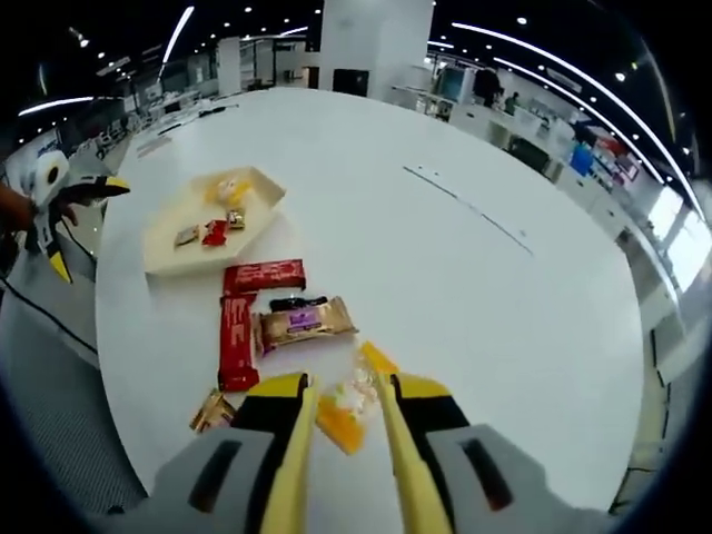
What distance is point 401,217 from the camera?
313 mm

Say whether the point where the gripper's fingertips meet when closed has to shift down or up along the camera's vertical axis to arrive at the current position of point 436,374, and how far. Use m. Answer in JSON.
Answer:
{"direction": "down", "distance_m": 0.034}

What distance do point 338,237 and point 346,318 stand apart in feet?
0.376

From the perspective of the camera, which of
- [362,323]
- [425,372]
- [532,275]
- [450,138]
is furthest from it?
[450,138]

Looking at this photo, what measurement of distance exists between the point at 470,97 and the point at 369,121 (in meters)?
2.025

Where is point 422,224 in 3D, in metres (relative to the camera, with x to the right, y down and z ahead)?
(0.098, -0.067, 0.308)

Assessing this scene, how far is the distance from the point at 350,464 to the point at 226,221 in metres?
0.290

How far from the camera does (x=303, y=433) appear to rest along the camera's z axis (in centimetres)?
6.0

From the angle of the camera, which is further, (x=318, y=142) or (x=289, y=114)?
(x=289, y=114)

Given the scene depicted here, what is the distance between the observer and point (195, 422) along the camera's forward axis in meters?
0.118

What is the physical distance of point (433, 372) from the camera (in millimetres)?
182

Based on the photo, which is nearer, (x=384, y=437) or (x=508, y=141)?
(x=384, y=437)

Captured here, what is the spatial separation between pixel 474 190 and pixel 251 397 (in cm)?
47.9

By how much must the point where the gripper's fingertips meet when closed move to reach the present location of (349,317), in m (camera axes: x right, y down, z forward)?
(-0.013, -0.016, 0.072)

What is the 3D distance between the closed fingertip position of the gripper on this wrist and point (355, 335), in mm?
73

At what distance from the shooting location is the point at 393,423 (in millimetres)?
70

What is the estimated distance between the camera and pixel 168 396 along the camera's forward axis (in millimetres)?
138

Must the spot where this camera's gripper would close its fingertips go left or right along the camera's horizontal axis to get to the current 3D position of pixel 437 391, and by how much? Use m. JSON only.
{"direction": "right", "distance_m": 0.025}

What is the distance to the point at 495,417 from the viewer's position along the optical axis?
0.152 metres

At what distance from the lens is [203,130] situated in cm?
58.8

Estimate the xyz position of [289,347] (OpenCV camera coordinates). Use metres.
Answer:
(-0.052, 0.064, 0.187)

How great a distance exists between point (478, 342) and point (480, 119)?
2.263 meters

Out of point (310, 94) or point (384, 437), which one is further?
point (310, 94)

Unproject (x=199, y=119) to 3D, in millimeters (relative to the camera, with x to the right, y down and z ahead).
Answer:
(-694, -700, 730)

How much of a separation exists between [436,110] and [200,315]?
397.6cm

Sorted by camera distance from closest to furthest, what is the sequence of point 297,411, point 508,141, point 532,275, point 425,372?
point 297,411 → point 425,372 → point 532,275 → point 508,141

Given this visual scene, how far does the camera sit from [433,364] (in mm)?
187
